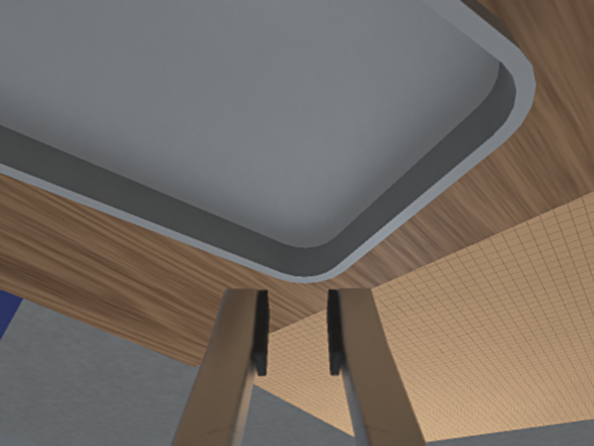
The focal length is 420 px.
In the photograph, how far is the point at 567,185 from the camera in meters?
0.254

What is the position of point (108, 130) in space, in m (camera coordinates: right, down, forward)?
(-0.105, -0.051, 0.233)

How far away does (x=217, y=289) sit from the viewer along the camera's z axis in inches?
13.96

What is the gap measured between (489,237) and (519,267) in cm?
5.2

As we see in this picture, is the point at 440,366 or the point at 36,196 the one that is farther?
the point at 440,366

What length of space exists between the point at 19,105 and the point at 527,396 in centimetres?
58.0

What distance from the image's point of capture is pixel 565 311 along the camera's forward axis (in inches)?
14.32

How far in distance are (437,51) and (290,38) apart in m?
0.068

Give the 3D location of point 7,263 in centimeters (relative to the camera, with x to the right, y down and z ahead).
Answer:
(-23.3, 3.2, 33.8)

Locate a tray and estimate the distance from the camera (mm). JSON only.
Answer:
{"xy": [258, 116], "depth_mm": 223}

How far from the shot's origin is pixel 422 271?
1.077ft

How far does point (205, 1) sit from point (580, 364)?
1.594 ft

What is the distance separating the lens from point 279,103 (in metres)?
0.217

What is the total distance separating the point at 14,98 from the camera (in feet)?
0.723

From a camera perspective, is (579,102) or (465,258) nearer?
(579,102)

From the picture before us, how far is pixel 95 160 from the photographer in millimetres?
250

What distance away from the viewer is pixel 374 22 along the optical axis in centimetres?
18.5

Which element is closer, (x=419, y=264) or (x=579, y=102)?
(x=579, y=102)
